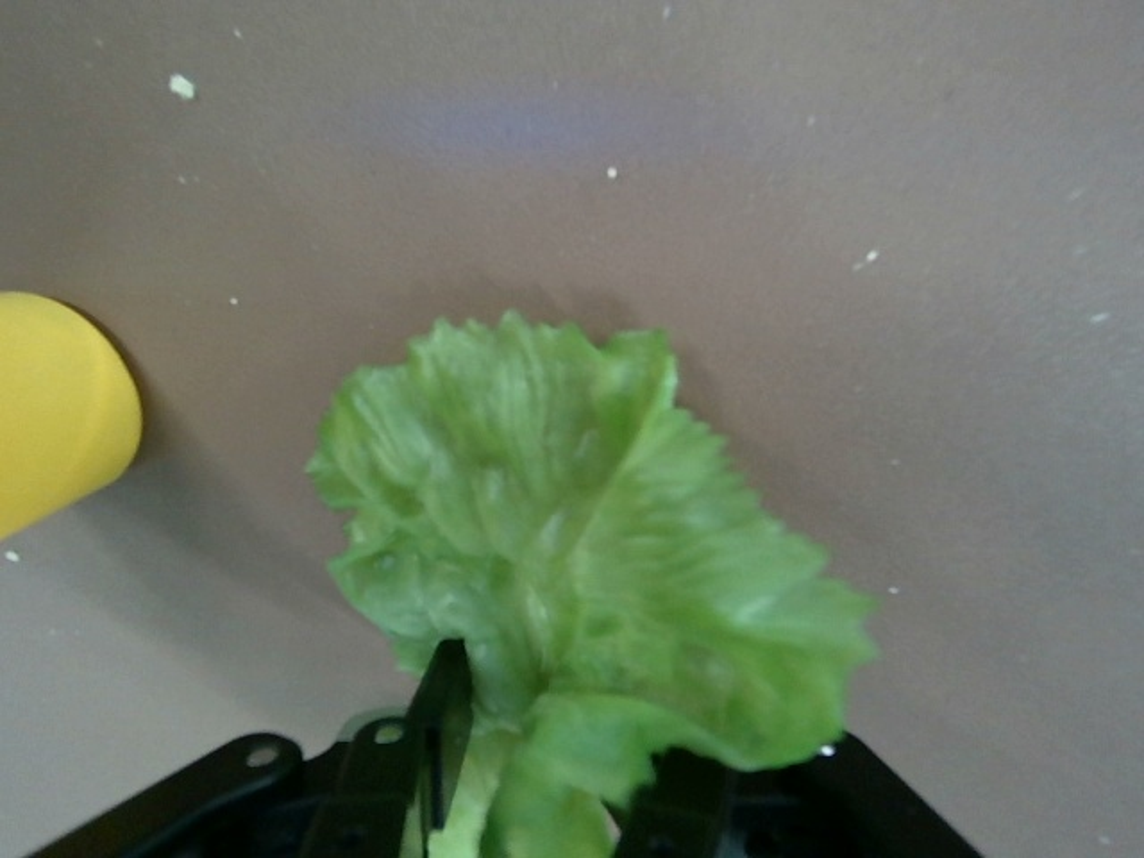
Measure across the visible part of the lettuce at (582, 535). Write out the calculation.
Physical size: about 7.9 cm
Endpoints: (504, 317), (660, 750)
Size in the image = sqrt((660 - 504)^2 + (750 - 317)^2) = 460 px
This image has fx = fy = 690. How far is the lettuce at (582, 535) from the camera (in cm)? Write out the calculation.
Depth = focal length * physical size / size in the image = 690 * 7.9 / 460 = 11.8 cm
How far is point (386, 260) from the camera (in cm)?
13.3
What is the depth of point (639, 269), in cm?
12.3
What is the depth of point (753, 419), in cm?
12.8
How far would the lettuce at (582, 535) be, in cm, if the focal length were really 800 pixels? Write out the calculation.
Depth = focal length * physical size / size in the image = 800 * 7.9 / 460 = 13.7 cm
